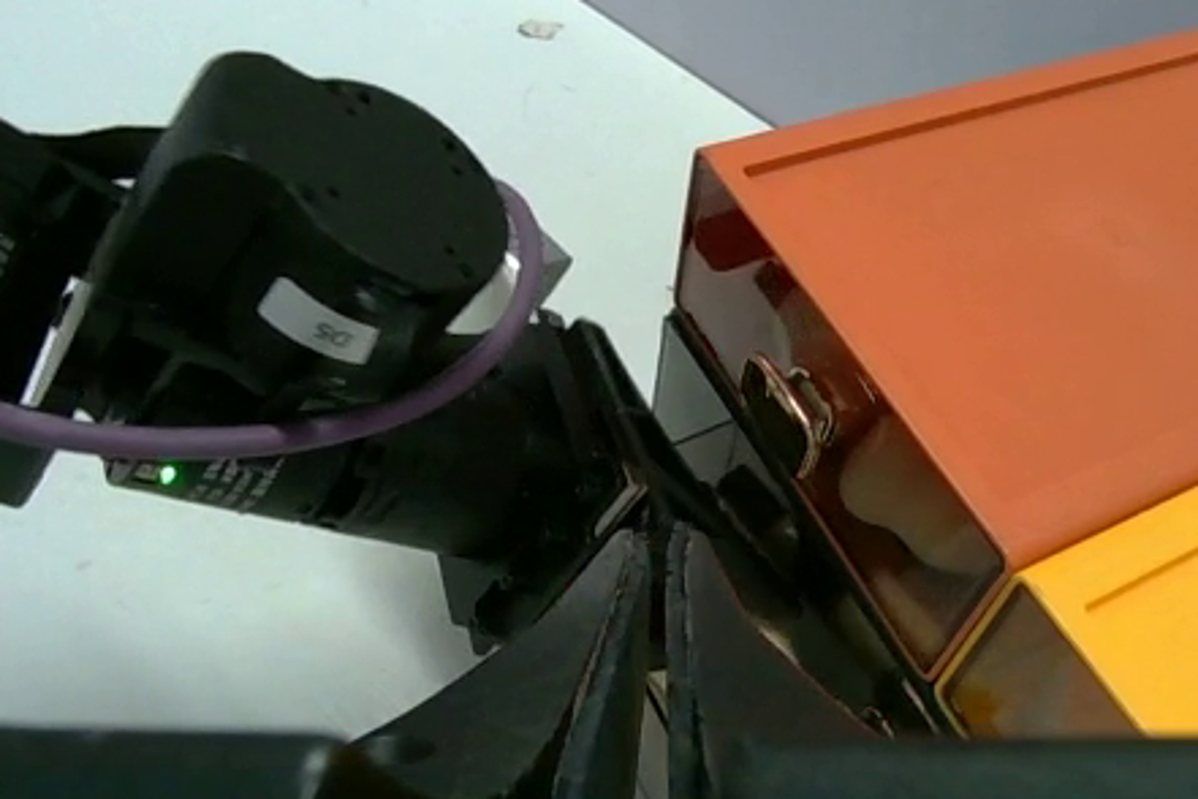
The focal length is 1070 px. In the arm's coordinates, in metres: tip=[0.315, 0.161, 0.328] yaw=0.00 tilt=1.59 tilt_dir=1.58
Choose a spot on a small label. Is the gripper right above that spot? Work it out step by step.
Small label: pixel (289, 308)
Where the gripper would land: (609, 789)
Error right in the picture ≈ -0.078 m
Error up in the picture ≈ 0.084 m
Picture right, in the arm's axes = (cos(yaw), sin(yaw)) = (cos(0.00), sin(0.00)) = (1.000, 0.000)
Picture up, in the arm's axes = (-sin(yaw), cos(yaw)) = (0.000, 1.000)
Move = error right * picture right + error up * picture up = -0.078 * (1.000, 0.000) + 0.084 * (0.000, 1.000) = (-0.078, 0.084) m
New position = tip + move = (0.315, 0.161) + (-0.078, 0.084) = (0.237, 0.245) m
Length of the move = sqrt((-0.078)^2 + 0.084^2) = 0.115 m
Lined up (within 0.02 m)? 0.115 >= 0.02, so no
